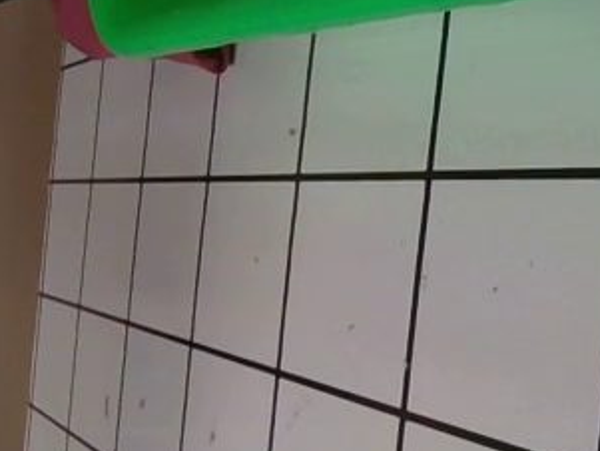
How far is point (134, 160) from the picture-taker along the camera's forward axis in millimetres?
592

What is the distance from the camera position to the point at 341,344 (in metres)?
0.363

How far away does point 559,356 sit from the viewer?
0.848 ft

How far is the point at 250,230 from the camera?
1.458 feet

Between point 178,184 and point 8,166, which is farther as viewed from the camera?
point 8,166

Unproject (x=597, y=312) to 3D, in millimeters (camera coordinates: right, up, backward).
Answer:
(98, -28, -248)

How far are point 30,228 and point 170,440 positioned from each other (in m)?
0.357

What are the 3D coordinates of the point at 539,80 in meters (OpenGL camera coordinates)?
(0.087, 0.053, -0.282)

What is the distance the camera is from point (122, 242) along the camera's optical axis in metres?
0.595

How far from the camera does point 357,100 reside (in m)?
0.374

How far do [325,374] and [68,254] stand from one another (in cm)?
38.0

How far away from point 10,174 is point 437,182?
558 mm

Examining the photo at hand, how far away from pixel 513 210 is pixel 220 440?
24.1 cm

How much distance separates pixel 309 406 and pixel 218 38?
178 millimetres

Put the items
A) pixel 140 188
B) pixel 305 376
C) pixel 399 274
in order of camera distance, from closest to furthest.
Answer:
pixel 399 274, pixel 305 376, pixel 140 188

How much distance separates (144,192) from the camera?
57.3cm

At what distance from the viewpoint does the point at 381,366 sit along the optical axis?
33.7 centimetres

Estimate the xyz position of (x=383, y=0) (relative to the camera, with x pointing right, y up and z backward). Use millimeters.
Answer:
(22, 58, -210)

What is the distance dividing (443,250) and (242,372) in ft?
0.549

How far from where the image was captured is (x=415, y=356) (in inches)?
12.59

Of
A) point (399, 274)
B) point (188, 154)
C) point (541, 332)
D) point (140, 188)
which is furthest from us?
point (140, 188)

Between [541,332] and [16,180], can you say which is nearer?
[541,332]
